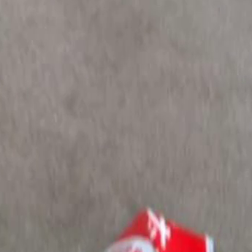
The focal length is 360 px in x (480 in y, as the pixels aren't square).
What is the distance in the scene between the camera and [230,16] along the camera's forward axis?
421 mm

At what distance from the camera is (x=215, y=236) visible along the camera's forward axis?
29.2cm

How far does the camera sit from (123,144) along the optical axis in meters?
0.324

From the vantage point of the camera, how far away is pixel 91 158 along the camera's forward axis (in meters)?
0.314

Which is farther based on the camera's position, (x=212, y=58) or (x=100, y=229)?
(x=212, y=58)

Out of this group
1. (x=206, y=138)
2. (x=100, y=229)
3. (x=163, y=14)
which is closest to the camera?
(x=100, y=229)

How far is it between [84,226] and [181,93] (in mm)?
144

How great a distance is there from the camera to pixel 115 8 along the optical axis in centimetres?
40.4

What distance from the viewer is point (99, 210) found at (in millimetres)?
292

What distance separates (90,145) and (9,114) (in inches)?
3.12

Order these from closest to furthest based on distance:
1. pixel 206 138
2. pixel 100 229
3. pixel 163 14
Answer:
1. pixel 100 229
2. pixel 206 138
3. pixel 163 14

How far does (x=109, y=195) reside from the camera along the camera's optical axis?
0.981 ft

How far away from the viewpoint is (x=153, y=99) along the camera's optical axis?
0.353 metres

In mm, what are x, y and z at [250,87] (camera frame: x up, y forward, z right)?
(30, 375, 127)

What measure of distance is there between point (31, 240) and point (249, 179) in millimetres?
191

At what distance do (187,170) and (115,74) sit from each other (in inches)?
4.08

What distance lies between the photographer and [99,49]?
14.72 inches

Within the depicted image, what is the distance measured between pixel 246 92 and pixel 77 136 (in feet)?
0.578

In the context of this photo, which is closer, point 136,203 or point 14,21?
point 136,203

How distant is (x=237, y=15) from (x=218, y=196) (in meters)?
0.187

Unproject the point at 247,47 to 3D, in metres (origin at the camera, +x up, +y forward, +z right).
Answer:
(0.065, 0.401, 0.132)

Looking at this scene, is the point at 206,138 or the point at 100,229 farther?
the point at 206,138

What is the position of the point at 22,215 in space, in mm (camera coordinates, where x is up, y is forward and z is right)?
(-54, 282, -84)
